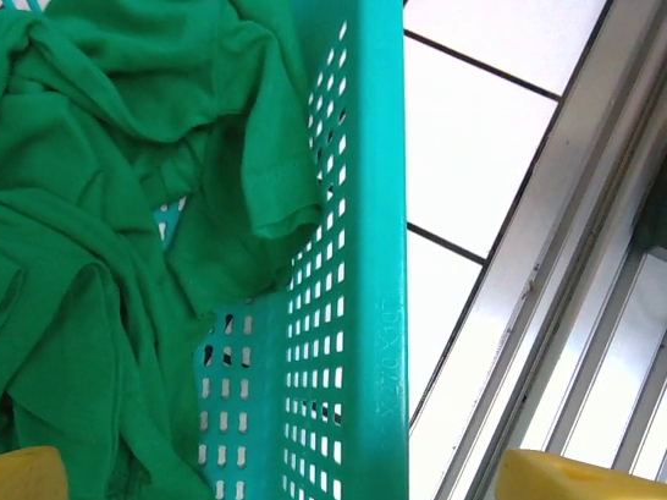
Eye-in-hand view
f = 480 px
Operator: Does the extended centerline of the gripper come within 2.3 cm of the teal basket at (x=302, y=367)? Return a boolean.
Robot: false
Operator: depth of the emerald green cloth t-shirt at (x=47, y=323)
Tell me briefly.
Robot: About 17.6 cm.
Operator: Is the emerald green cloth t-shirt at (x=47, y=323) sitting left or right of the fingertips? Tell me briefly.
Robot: Should be left.
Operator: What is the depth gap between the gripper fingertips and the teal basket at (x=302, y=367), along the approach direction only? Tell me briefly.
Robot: The teal basket at (x=302, y=367): 8.5 cm.
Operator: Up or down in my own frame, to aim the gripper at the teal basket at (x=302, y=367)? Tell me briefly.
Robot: Move down.
